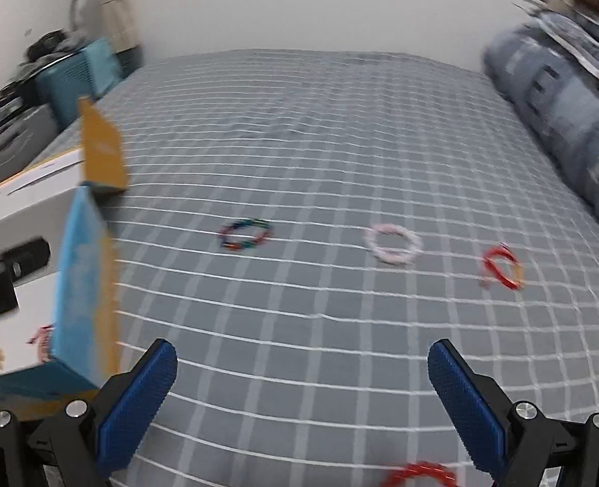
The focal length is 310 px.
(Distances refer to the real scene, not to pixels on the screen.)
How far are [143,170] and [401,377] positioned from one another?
0.578m

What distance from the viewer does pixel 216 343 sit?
0.297m

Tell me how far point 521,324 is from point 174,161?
643mm

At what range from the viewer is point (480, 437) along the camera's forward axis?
62mm

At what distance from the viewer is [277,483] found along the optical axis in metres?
0.199

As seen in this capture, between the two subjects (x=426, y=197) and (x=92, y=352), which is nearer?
(x=92, y=352)

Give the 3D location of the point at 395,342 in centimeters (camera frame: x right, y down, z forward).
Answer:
(9.6, 9.9, 29.1)

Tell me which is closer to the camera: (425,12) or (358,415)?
(358,415)

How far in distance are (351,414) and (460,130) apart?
70.5 cm

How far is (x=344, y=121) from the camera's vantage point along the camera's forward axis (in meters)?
0.686

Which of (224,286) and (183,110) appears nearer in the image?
(224,286)

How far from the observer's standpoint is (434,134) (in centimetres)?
65.1

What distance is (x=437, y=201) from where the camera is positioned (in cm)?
46.2

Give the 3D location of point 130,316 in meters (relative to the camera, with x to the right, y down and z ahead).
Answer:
(-0.197, 0.083, 0.319)

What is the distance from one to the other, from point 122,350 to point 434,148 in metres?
0.660

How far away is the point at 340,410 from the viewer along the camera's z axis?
0.246 m

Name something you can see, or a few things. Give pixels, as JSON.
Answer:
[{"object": "pale pink bracelet", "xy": [394, 242]}, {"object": "red string bracelet", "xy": [502, 268]}, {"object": "multicolour bracelet", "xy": [246, 234]}]

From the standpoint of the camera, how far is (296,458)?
21.5cm
